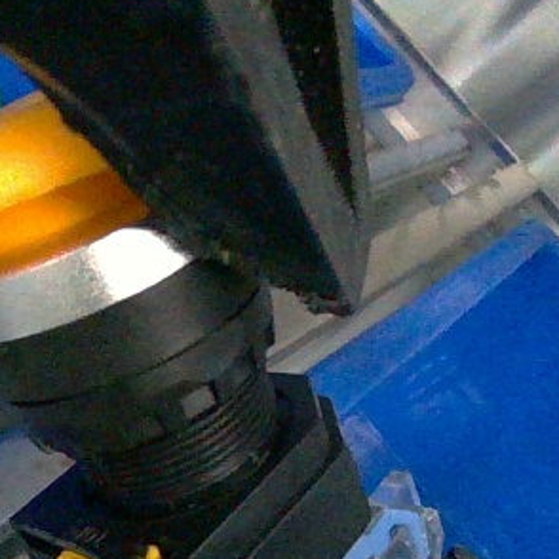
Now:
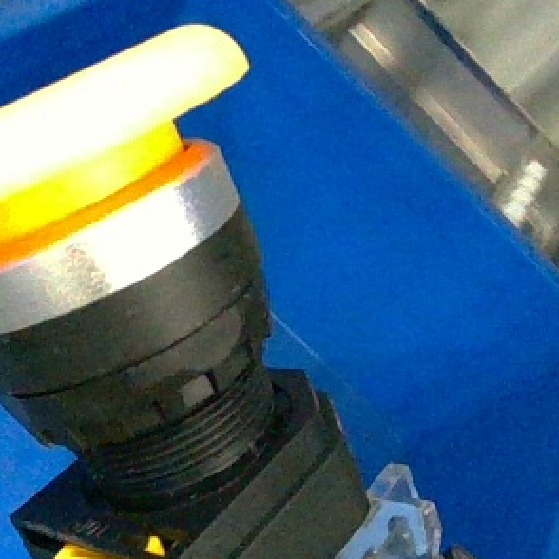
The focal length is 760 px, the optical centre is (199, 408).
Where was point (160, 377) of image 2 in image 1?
moved
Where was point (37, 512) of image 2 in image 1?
on the gripper
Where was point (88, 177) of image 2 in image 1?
moved
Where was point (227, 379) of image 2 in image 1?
moved
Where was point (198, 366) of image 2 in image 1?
moved
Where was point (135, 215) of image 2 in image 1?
moved
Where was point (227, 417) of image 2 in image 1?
moved
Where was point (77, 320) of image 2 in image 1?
moved
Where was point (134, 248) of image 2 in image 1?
moved
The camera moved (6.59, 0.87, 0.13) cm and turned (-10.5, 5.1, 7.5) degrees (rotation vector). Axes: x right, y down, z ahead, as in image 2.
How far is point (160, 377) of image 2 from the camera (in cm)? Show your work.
Same point in image 1: it moved, so can't triangulate
Depth ~ 7.1 cm
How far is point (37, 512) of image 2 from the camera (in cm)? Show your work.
Same point in image 1: it moves with the camera, so can't triangulate
Depth ~ 8.8 cm
